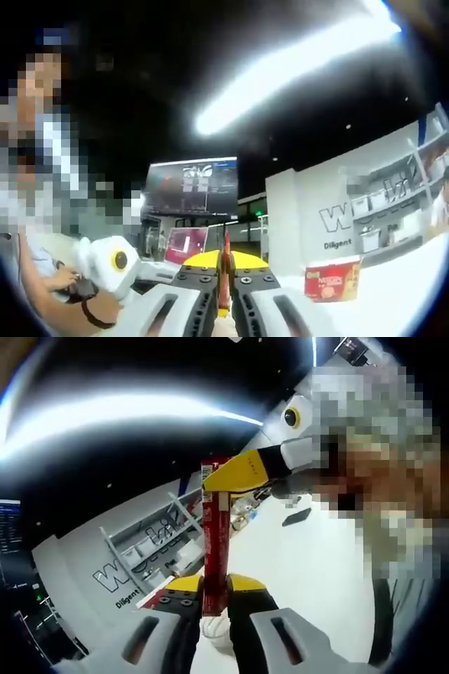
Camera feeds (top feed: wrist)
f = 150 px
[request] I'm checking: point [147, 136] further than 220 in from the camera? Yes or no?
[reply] no
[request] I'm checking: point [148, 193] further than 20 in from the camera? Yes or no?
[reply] yes
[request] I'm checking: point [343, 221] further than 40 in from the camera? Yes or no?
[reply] yes
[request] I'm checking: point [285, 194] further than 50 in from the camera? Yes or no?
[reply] yes
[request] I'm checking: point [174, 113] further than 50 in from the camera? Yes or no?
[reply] yes
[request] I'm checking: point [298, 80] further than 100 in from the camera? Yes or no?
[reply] no
